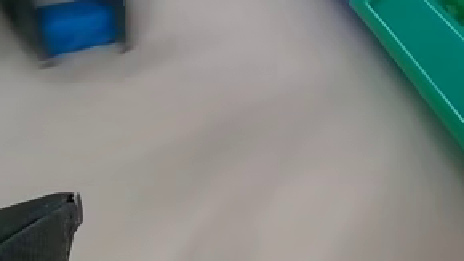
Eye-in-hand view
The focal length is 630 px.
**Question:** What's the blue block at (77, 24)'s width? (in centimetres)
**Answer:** 2.2 cm

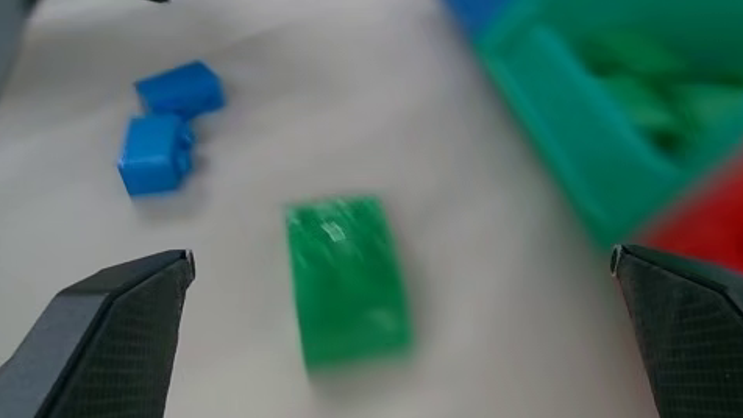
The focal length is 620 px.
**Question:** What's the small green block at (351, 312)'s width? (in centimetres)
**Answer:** 3.1 cm

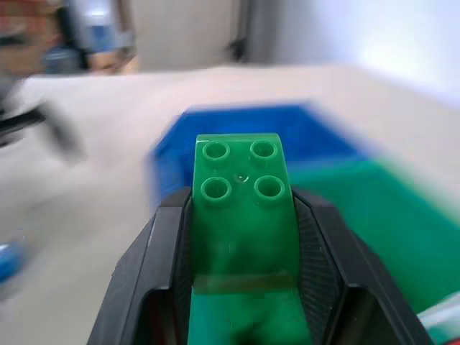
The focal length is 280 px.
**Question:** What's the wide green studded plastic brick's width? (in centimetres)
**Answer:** 2.9 cm

